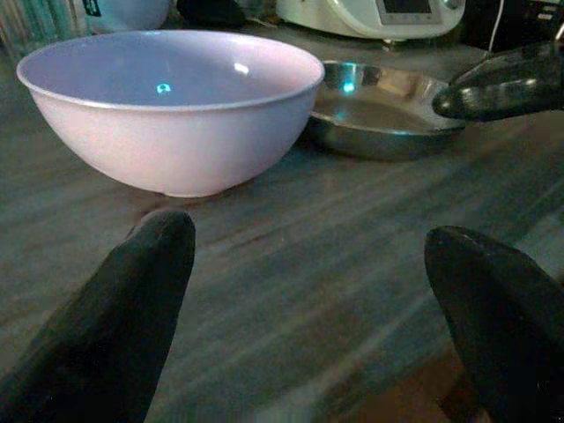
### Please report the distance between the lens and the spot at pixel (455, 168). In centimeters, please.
24.9 centimeters.

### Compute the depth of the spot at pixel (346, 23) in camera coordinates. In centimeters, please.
52.5 centimeters.

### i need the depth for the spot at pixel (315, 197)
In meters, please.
0.206 meters.

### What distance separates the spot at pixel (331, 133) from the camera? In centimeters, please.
23.9 centimeters.

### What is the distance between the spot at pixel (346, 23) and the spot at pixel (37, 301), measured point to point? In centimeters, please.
53.4 centimeters.

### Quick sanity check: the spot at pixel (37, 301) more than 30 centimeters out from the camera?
No.

